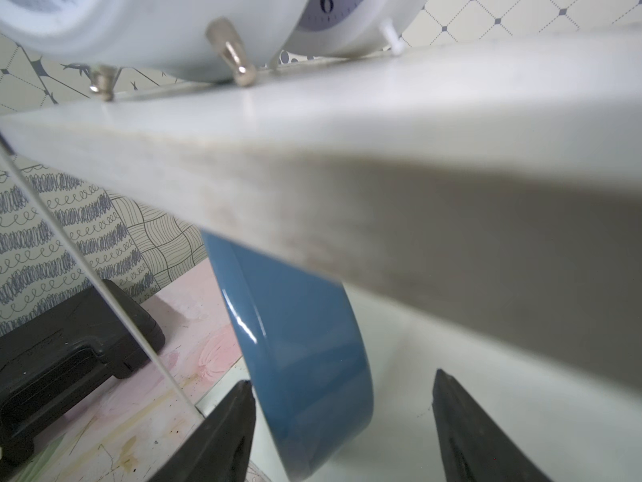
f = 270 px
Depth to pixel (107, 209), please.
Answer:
51.2 cm
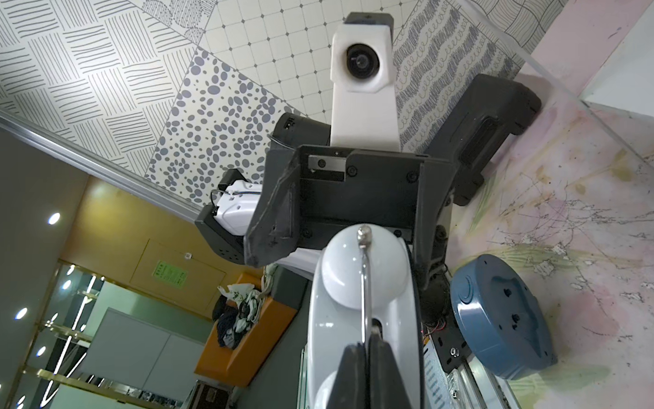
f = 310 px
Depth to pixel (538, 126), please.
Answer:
49.3 cm
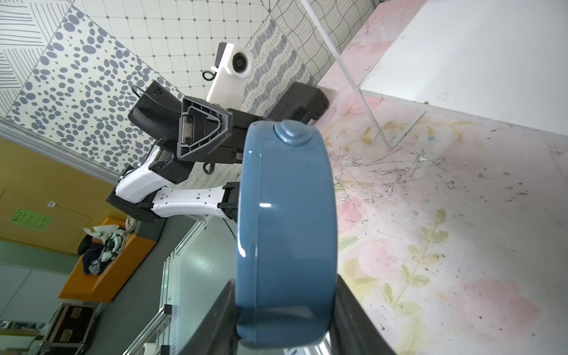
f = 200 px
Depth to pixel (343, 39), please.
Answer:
74.2 cm
